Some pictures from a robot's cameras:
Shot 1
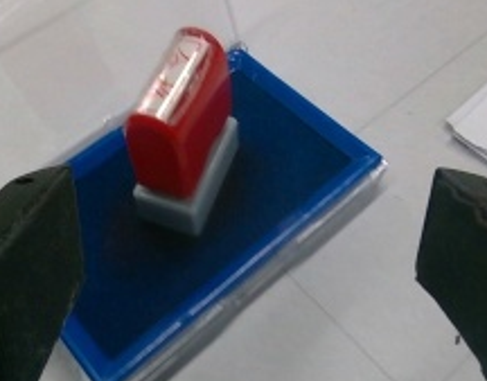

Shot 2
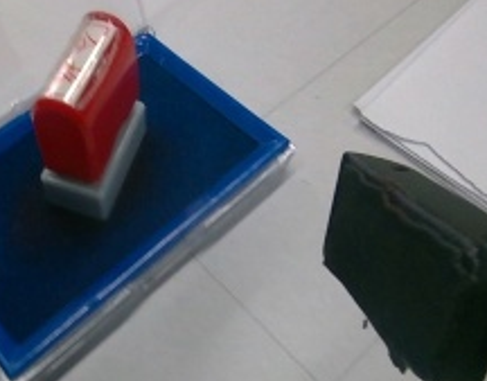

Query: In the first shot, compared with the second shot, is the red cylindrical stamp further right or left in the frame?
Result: right
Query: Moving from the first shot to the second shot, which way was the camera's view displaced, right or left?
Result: right
